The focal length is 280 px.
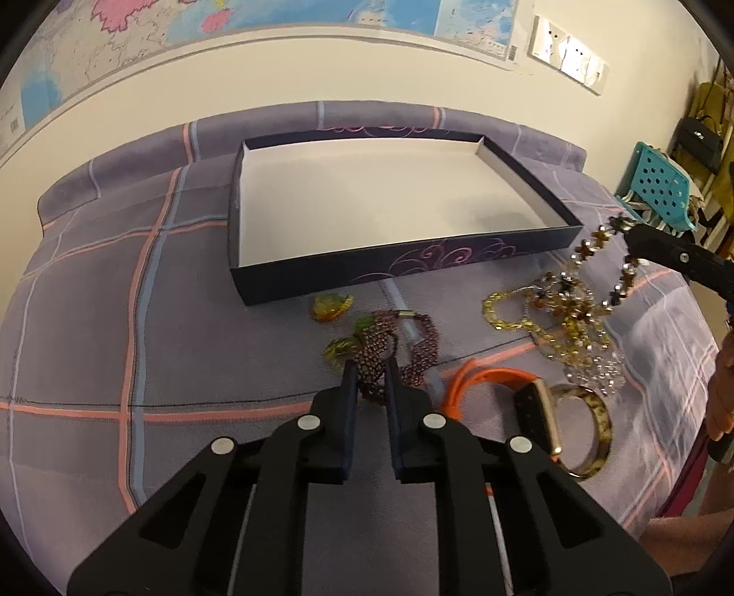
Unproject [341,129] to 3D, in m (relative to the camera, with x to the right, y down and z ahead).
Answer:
(-0.029, -0.175, 0.258)

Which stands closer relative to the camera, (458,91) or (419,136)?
(419,136)

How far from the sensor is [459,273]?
0.618 ft

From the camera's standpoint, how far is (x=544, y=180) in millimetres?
318

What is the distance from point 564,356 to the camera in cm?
15.4

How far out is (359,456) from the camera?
0.367 ft

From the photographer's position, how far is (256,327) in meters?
0.146

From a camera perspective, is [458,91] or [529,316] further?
[458,91]

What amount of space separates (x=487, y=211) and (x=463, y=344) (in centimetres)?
15.1

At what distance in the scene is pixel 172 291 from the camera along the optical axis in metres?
0.151

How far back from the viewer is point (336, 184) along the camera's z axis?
237 mm

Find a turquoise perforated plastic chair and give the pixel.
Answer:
(661, 184)

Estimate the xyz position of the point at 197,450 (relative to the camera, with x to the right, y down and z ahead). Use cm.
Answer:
(-8.0, 7.3, 10.0)

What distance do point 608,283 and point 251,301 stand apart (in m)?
0.314

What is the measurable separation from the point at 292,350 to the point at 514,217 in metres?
0.235

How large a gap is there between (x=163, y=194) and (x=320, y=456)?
28.0 cm

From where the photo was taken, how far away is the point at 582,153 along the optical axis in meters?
0.440

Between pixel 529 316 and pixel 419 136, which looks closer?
pixel 529 316
